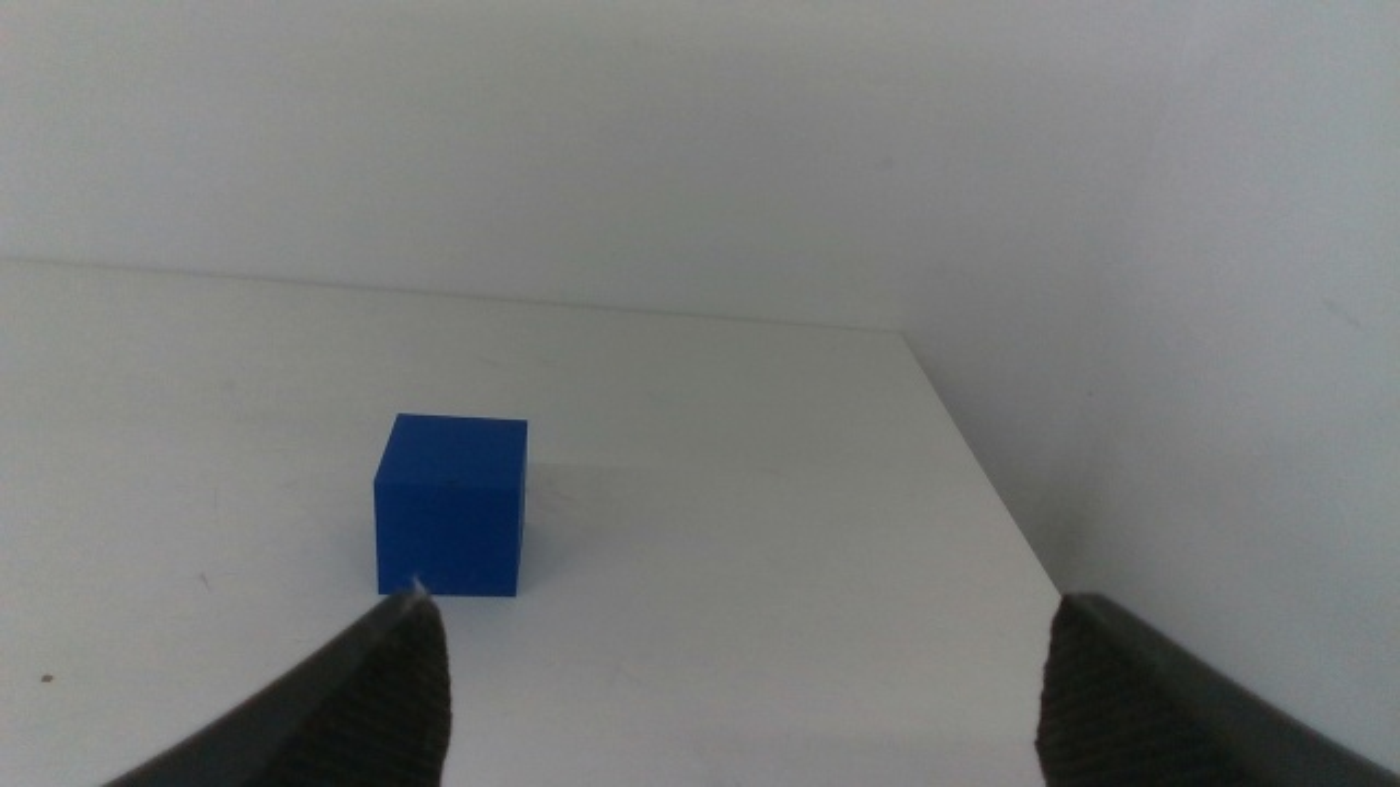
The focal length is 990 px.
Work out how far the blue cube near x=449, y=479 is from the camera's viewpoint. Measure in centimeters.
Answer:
The blue cube near x=449, y=479 sits about 36.2 centimeters away.
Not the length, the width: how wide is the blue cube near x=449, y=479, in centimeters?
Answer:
Maybe 5.3 centimeters.
